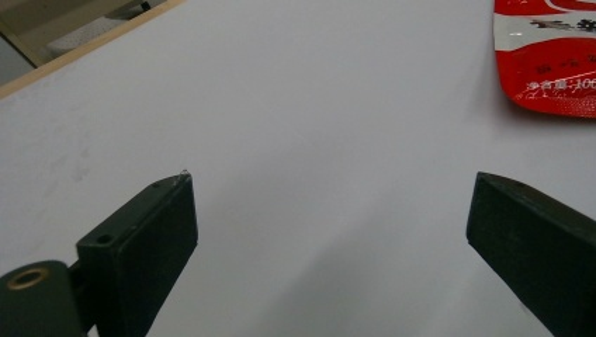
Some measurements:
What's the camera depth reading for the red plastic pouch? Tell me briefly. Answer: In this image, the depth of the red plastic pouch is roughly 187 mm.
